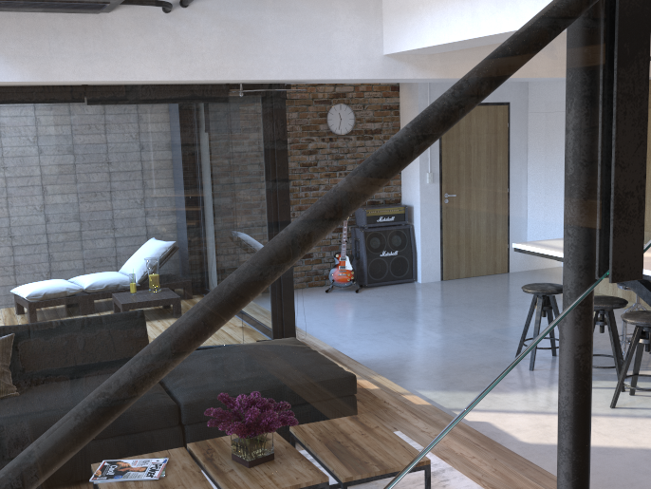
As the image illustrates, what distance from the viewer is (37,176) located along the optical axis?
16.5 inches

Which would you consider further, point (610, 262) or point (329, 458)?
point (610, 262)

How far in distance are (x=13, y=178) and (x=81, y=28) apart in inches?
3.2

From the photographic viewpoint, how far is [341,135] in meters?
0.48

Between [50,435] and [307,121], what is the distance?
216 millimetres

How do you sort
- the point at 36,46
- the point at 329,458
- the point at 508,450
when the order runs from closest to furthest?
the point at 36,46 < the point at 329,458 < the point at 508,450

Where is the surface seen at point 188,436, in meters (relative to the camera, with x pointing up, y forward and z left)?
(-0.11, 0.47, 0.08)

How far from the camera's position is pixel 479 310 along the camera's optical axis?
53cm

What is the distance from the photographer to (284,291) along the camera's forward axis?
48 cm

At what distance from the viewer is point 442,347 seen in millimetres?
523

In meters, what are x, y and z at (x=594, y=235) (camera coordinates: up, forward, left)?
(0.01, 0.56, -0.18)

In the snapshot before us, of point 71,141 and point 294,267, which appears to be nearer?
point 71,141

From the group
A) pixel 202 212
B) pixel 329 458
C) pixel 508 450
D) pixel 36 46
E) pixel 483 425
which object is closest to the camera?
pixel 36 46

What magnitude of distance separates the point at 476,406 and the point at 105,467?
5.48 metres

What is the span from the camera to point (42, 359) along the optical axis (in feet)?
1.41

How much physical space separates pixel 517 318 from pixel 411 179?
12 centimetres

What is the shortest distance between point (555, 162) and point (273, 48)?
201mm

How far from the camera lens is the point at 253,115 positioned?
46cm

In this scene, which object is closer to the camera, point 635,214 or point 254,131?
point 254,131

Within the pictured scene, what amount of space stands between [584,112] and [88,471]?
1.22 feet

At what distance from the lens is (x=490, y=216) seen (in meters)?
0.52

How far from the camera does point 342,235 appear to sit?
0.49m

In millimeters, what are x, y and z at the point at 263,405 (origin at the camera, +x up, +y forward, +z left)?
(-92, 480, 36)
